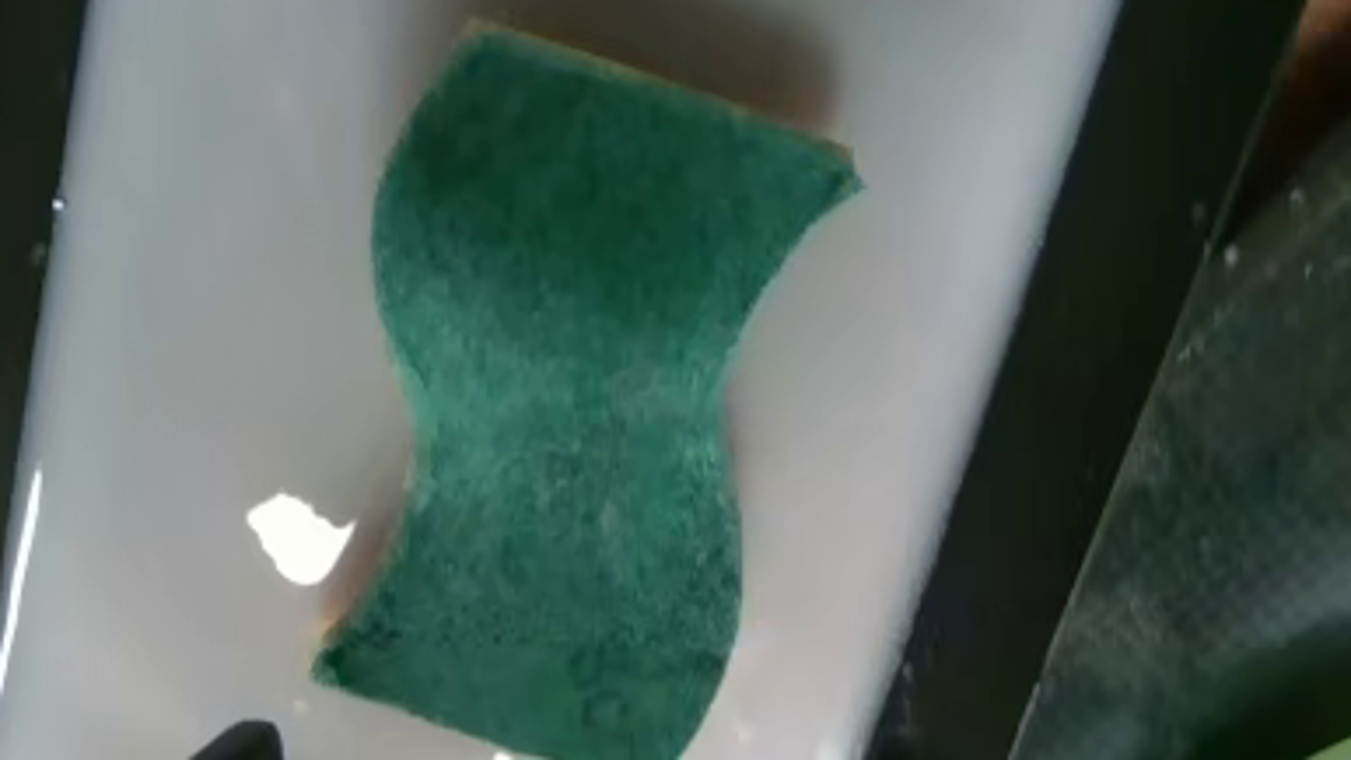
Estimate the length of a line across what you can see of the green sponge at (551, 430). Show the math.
Real size ≈ 11.1 cm
Edge pixels: (469, 734), (647, 79)
Size in pixels = sqrt((647 - 469)^2 + (734 - 79)^2) = 679 px
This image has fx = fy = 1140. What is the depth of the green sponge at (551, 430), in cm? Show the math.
Distance = focal length * real size / size in pixels = 1140 * 11.1 / 679 = 18.6 cm
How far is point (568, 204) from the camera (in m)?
0.172
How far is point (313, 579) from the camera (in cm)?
21.6
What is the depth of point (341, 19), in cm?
19.1
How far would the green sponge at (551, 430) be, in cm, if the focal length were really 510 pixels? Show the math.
Distance = focal length * real size / size in pixels = 510 * 11.1 / 679 = 8.3 cm
